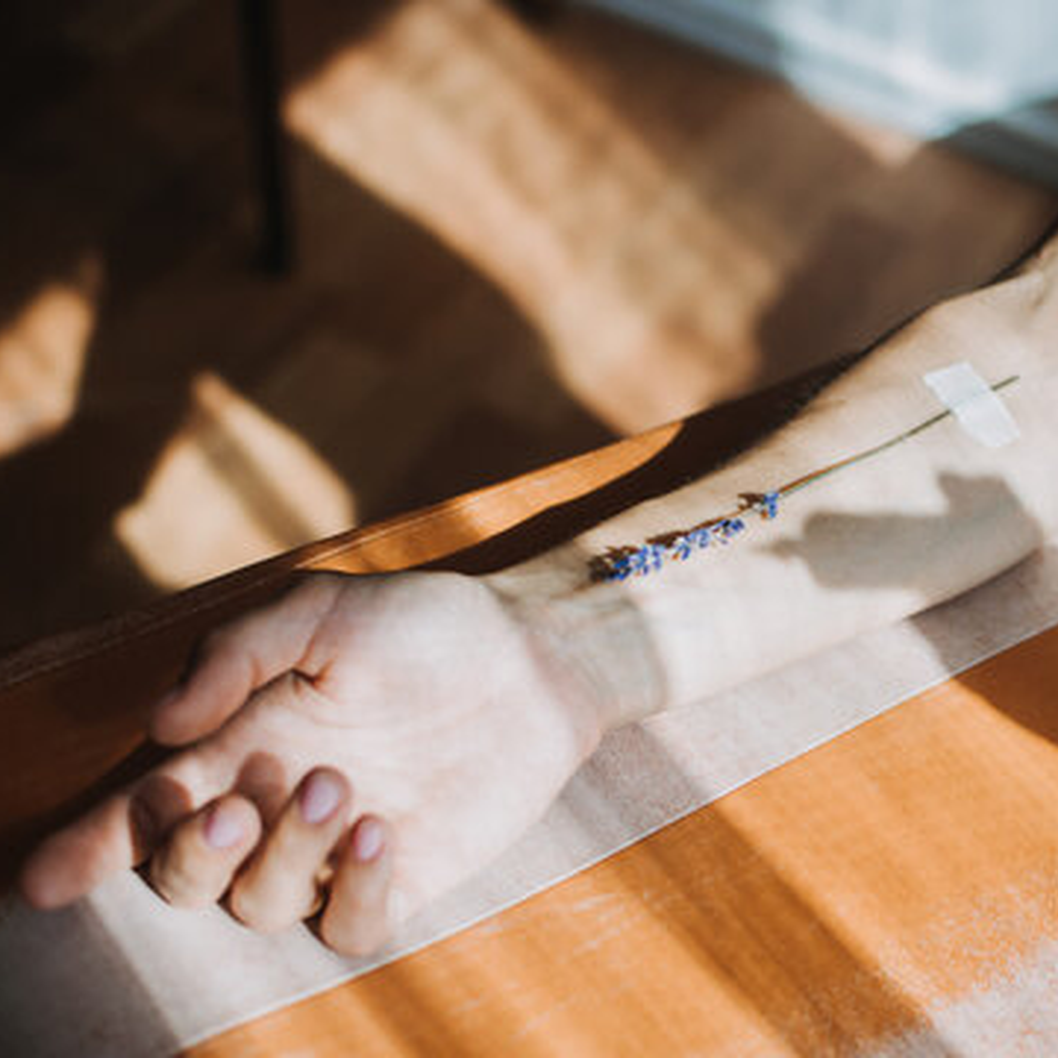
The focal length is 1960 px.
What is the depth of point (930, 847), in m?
0.61
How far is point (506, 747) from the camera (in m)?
0.59
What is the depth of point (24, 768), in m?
0.57
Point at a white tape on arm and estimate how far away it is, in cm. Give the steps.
Location: (974, 404)
Endpoints: (938, 371), (1009, 442)
Size in the image = √((1009 − 938)² + (442 − 371)²) = 100 px
Actual size ≈ 3.5 cm
Distance from the camera = focal length × actual size ÷ size in the image = 1960 × 3.5 ÷ 100 = 68.6 cm
